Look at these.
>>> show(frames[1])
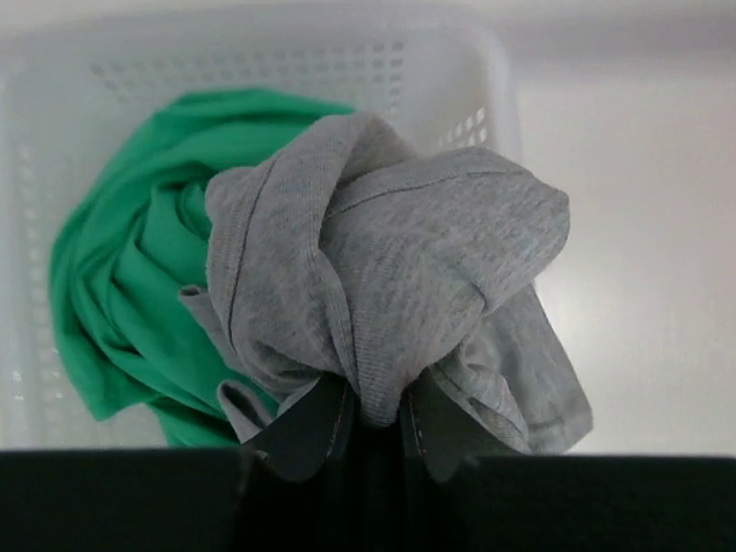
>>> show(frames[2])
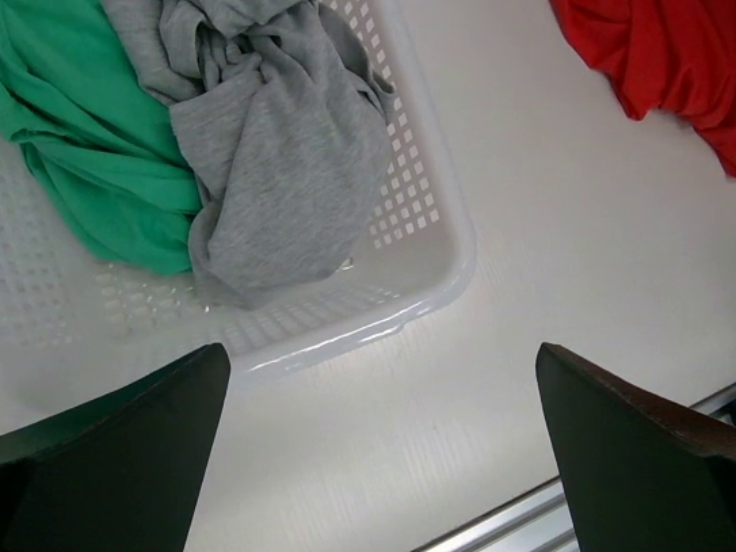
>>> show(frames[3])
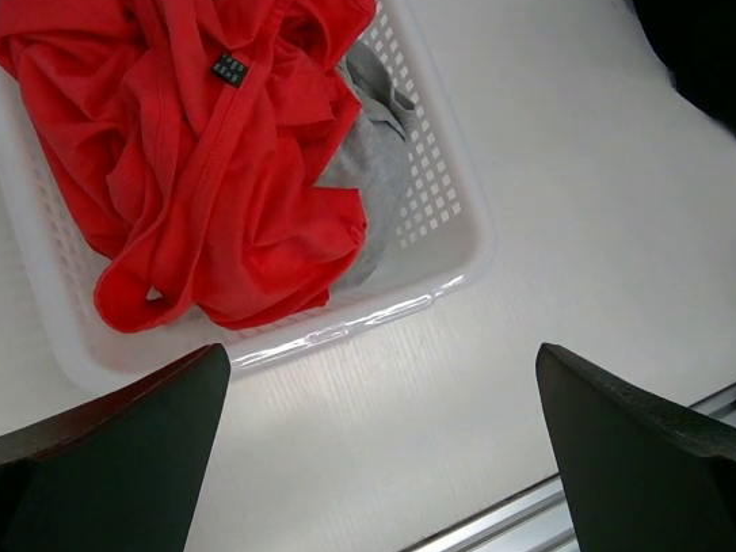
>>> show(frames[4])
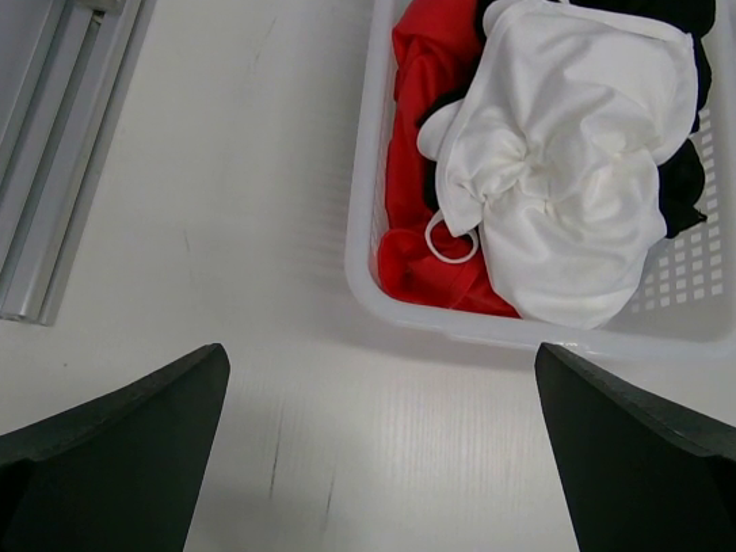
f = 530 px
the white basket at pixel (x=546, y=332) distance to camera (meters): 0.312
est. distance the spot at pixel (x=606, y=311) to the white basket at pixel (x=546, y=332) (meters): 0.039
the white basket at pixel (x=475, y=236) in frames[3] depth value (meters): 0.346
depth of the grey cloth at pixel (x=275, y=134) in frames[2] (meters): 0.285
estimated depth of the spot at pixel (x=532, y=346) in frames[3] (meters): 0.451
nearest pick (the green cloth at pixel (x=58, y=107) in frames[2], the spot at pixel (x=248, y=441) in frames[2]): green cloth at pixel (x=58, y=107) in frames[2]
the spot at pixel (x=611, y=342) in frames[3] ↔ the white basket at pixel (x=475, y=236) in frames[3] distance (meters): 0.215
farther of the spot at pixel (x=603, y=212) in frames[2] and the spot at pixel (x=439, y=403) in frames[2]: spot at pixel (x=603, y=212) in frames[2]
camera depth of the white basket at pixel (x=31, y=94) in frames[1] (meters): 0.268
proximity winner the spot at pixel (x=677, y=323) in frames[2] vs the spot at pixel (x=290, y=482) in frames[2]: spot at pixel (x=290, y=482) in frames[2]
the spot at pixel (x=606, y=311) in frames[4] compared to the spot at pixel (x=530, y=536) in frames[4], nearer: spot at pixel (x=606, y=311) in frames[4]
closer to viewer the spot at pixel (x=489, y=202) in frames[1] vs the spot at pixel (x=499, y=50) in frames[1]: spot at pixel (x=489, y=202) in frames[1]
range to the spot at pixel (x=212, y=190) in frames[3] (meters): 0.277
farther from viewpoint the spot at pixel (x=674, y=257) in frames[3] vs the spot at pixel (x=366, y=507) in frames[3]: spot at pixel (x=674, y=257) in frames[3]
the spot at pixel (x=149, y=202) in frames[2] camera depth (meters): 0.310
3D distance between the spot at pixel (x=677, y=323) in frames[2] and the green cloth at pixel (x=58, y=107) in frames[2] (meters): 0.504
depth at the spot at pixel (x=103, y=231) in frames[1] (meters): 0.264
